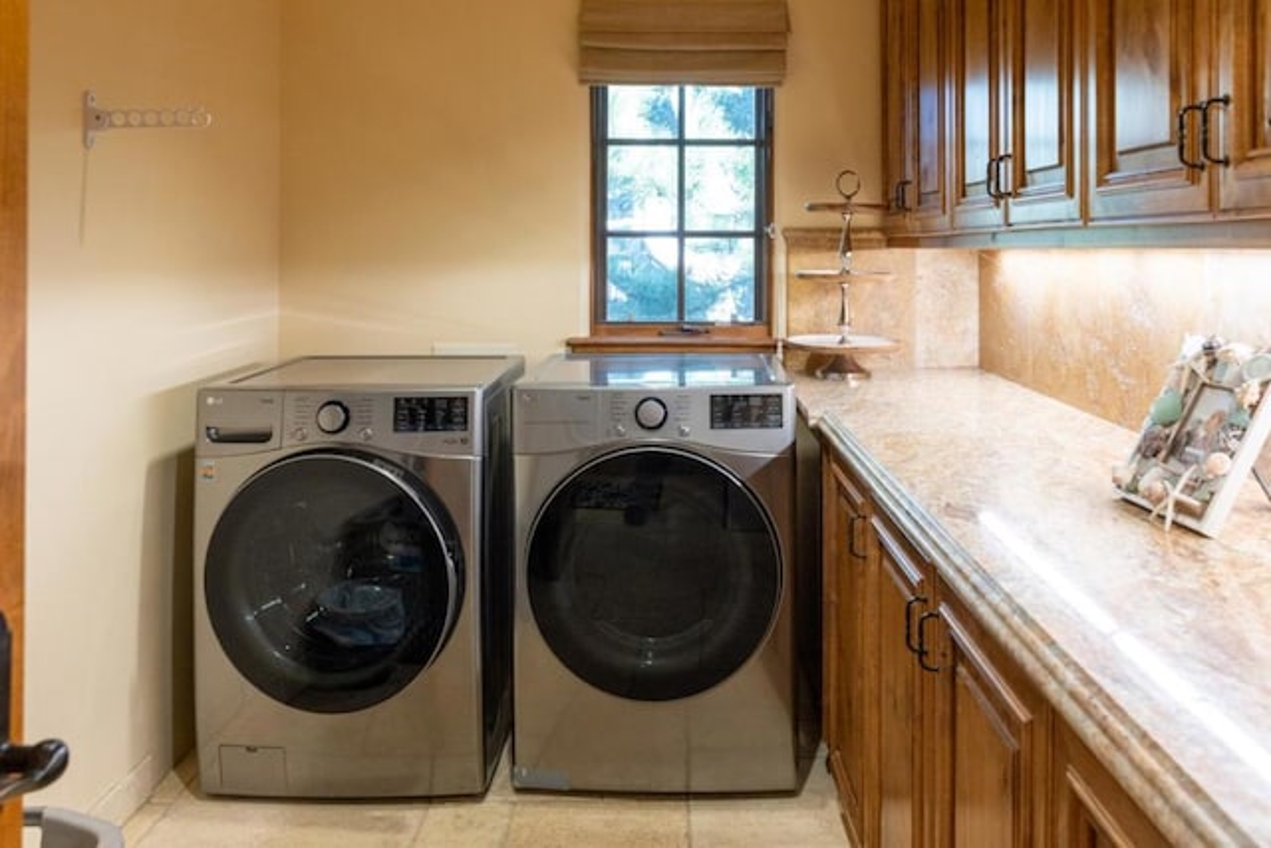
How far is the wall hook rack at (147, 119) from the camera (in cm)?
224.4
